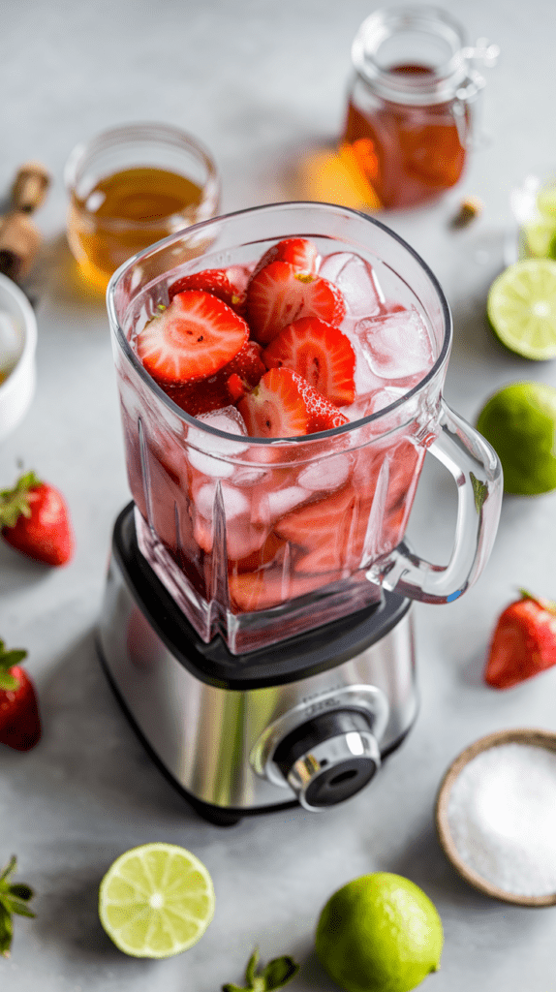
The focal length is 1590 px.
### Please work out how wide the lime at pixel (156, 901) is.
I'd put it at 48 millimeters.

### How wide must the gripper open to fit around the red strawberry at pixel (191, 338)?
About 37 millimeters.

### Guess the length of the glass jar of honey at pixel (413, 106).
Around 108 millimeters long.

